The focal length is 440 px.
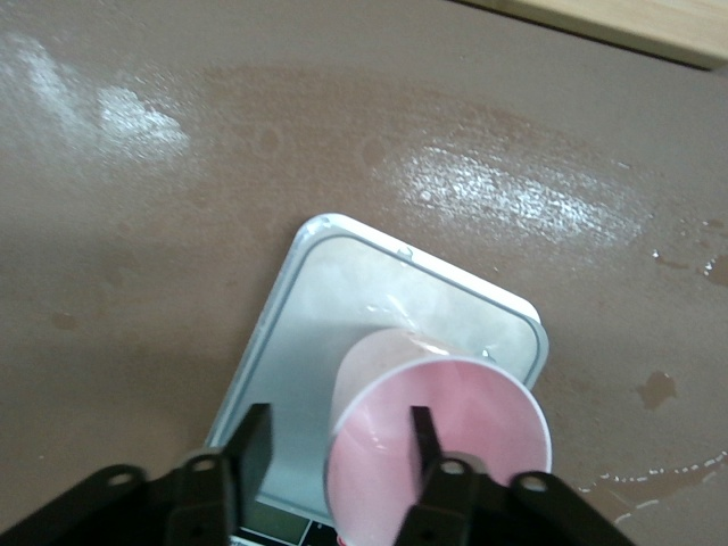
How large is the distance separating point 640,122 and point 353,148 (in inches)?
6.86

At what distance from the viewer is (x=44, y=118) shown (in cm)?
22.2

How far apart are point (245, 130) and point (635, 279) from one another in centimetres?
25.0

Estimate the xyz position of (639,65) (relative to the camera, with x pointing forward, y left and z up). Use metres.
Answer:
(0.257, -0.160, 0.125)

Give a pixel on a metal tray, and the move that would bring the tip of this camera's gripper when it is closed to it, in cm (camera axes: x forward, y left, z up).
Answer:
[313,341], offset (5.1, 1.6, 3.1)

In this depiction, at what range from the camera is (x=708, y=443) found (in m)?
0.298

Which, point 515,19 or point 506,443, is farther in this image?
point 515,19

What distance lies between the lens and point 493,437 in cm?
18.6

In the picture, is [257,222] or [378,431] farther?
[257,222]

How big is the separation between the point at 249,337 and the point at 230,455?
0.131 m

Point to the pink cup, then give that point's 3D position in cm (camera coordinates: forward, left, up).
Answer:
(484, 412), at (19.2, -5.1, -5.9)

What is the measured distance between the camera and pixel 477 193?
255 mm

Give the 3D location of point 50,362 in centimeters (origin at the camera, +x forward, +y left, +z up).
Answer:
(23.8, 17.2, -4.6)

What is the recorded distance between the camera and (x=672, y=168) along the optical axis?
269mm

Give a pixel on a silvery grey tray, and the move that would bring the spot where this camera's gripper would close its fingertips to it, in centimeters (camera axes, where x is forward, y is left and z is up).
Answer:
[341, 284], offset (4.8, 0.2, 5.9)

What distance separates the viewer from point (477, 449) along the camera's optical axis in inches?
7.51

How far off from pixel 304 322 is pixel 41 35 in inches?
7.59

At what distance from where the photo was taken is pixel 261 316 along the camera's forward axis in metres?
0.224

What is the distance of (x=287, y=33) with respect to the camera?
0.757ft
